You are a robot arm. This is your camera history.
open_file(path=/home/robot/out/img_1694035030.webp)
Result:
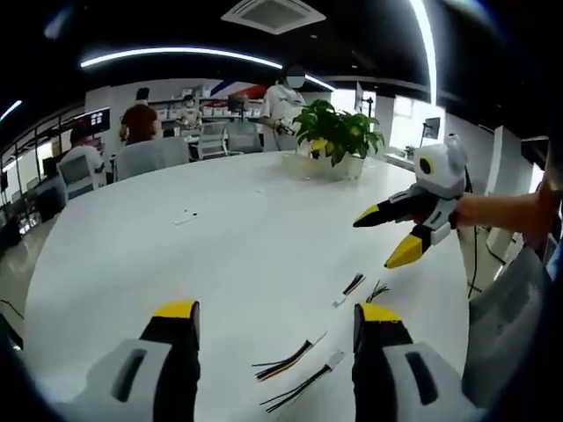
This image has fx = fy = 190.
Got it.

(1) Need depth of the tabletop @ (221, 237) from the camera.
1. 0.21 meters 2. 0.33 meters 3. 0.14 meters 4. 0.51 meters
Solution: 2. 0.33 meters
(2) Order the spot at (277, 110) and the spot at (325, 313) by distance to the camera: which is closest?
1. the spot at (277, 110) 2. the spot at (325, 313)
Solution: 2. the spot at (325, 313)
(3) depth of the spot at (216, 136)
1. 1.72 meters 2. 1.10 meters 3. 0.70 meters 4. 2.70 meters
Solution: 4. 2.70 meters
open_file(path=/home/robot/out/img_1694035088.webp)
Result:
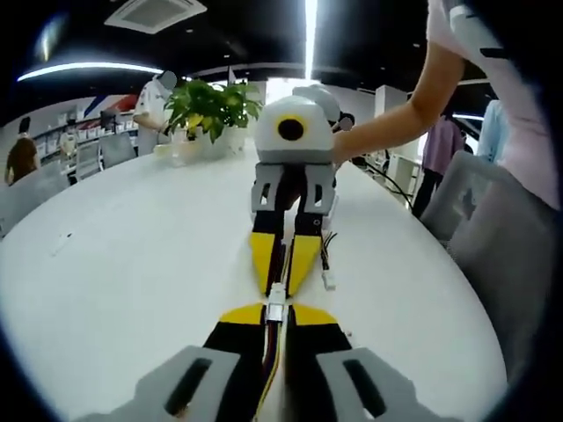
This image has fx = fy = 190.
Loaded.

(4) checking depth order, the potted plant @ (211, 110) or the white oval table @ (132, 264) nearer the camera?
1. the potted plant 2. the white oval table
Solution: 2. the white oval table
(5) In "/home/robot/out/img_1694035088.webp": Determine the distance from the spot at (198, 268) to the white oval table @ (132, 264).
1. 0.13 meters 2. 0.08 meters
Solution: 2. 0.08 meters
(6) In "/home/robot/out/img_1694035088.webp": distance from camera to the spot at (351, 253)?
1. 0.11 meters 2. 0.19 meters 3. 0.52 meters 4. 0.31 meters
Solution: 2. 0.19 meters
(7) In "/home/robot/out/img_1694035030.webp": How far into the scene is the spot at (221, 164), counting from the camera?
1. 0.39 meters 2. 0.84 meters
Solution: 2. 0.84 meters
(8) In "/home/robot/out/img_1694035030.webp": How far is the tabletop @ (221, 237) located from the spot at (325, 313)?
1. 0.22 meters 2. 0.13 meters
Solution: 1. 0.22 meters
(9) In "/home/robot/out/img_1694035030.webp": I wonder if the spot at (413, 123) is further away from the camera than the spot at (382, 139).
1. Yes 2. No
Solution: 1. Yes
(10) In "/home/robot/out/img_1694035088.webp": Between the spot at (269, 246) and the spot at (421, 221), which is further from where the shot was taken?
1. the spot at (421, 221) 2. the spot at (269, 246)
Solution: 1. the spot at (421, 221)
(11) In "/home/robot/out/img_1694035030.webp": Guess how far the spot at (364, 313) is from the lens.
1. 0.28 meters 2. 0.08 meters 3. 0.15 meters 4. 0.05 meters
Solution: 2. 0.08 meters
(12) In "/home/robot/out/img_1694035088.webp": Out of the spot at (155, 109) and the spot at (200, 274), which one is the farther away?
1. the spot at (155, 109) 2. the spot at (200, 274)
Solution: 1. the spot at (155, 109)
